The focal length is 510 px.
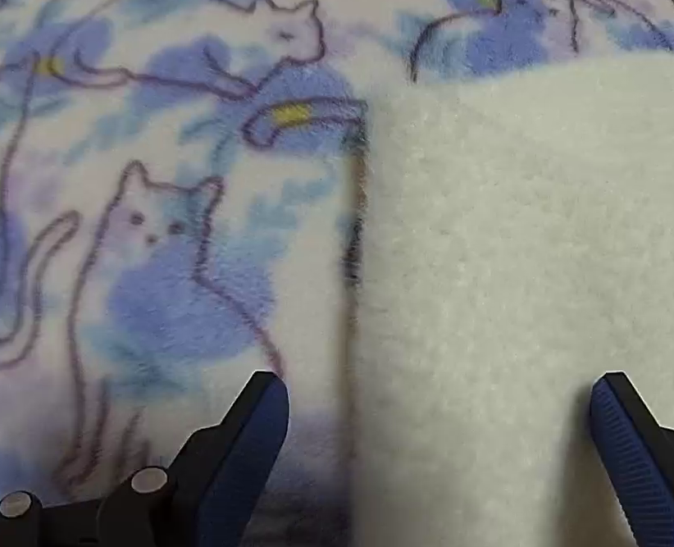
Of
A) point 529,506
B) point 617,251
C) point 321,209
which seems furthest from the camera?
point 321,209

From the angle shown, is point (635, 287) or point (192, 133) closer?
point (635, 287)

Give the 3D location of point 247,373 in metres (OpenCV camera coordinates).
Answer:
(-0.024, 0.026, 0.132)

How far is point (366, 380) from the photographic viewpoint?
12.5 centimetres

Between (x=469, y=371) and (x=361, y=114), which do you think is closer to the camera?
(x=469, y=371)

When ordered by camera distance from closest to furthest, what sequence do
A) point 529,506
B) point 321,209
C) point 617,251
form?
point 529,506, point 617,251, point 321,209

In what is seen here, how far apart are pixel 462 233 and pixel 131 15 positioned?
161 millimetres

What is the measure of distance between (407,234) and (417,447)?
2.10 inches

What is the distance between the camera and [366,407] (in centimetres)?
12.3

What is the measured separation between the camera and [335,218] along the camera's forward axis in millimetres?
147

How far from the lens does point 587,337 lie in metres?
0.117

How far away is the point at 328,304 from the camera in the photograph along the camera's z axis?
13.8 centimetres

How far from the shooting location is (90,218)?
0.145 metres

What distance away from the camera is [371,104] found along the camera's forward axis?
5.82 inches

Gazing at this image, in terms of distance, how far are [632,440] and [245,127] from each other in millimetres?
140

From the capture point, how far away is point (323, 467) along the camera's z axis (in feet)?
0.403

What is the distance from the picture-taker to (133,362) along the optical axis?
0.131 m

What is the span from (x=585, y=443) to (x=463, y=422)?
0.032m

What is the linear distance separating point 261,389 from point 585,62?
162 millimetres

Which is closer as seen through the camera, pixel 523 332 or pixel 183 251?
pixel 523 332

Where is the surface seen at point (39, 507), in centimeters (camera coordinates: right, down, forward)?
(-5.8, 4.3, 7.5)

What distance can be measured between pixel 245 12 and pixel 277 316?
119 mm

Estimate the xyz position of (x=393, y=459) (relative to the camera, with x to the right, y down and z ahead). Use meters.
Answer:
(0.012, 0.045, 0.115)
